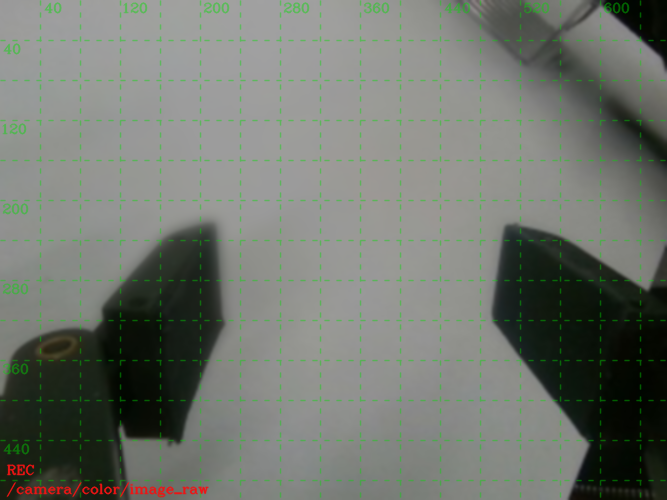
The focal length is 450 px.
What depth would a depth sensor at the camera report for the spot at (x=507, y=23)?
36.7 centimeters
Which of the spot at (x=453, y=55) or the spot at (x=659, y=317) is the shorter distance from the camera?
The spot at (x=659, y=317)
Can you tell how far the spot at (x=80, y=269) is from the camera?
14.6 centimeters
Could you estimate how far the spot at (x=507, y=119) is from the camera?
30.3 centimeters
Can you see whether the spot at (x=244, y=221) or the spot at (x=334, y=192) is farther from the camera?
The spot at (x=334, y=192)
